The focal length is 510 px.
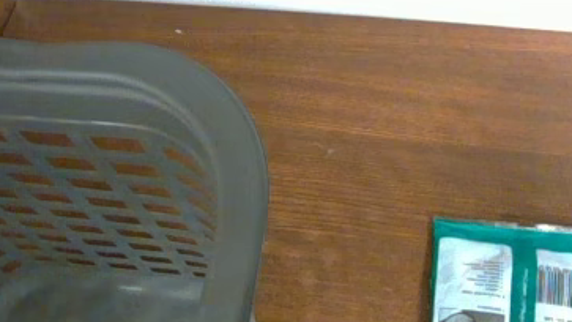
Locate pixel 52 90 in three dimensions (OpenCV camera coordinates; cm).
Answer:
(-9.1, -2.7, 20.9)

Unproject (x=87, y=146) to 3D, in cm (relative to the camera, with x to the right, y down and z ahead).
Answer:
(-9.1, -0.6, 24.3)

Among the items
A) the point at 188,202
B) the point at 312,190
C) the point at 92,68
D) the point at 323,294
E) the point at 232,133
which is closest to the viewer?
the point at 232,133

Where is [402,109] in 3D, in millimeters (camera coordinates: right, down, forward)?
(117, -51, 513)

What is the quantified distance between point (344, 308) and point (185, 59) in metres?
0.297

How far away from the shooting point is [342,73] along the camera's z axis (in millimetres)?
542

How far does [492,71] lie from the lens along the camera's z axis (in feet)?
1.711

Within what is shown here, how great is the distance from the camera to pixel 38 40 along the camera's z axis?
24.07 inches

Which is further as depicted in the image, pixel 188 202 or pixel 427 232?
pixel 427 232

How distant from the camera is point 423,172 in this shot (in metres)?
0.479

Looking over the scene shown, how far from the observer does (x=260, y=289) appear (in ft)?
1.462

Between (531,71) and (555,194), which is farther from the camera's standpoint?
(531,71)

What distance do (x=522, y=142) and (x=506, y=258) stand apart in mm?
127

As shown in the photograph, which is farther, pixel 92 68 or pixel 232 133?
pixel 92 68

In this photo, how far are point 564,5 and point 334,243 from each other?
335mm

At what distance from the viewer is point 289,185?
0.490 meters

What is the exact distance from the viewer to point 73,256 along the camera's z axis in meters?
0.434

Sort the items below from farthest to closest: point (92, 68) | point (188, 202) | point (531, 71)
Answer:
point (531, 71)
point (188, 202)
point (92, 68)

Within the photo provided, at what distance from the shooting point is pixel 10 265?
458 mm

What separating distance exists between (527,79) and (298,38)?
0.242 metres

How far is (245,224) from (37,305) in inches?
14.98

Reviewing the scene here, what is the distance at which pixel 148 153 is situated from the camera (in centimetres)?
23.7

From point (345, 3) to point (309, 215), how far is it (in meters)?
0.243
